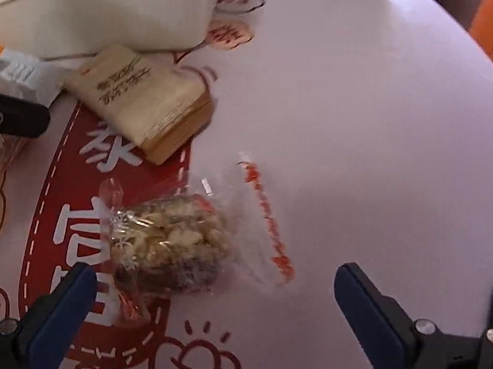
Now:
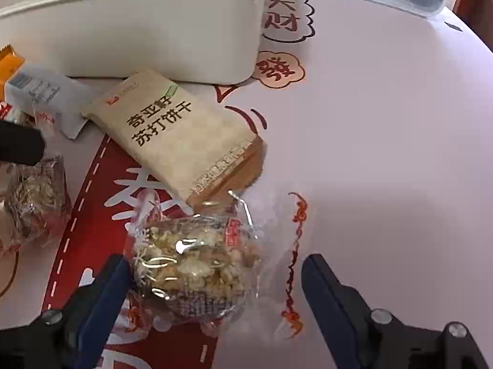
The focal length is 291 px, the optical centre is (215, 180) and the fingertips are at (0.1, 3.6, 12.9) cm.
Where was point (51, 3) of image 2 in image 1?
out of view
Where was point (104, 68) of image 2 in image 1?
[74, 47]
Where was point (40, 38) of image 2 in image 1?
[16, 27]
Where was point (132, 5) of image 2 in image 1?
out of view
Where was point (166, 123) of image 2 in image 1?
[129, 86]
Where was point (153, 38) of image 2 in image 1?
[116, 17]
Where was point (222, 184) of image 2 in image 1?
[172, 130]
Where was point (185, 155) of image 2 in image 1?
[144, 107]
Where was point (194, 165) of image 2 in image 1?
[149, 116]
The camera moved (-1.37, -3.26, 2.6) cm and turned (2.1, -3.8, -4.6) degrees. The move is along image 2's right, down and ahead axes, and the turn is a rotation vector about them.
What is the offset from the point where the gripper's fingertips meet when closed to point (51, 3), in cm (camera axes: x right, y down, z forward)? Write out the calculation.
Same point in image 1: out of view, so can't triangulate
Depth ~ 15.8 cm
Right of the camera ~ -12.0 cm
Down from the camera ~ -13.1 cm
Offset = (right, down, depth) - fingertips = (-12.0, -13.1, 15.8) - (0.1, 3.6, 12.9) = (-12.1, -16.7, 2.9) cm
Between the fingers? no
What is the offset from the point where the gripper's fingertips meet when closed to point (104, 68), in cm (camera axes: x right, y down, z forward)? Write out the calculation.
Same point in image 1: (74, 47)
Lens distortion: too large to triangulate
Depth ~ 21.5 cm
Right of the camera ~ -9.2 cm
Down from the camera ~ -9.3 cm
Offset = (right, down, depth) - fingertips = (-9.2, -9.3, 21.5) - (0.1, 3.6, 12.9) = (-9.3, -12.9, 8.6) cm
Between the fingers? no
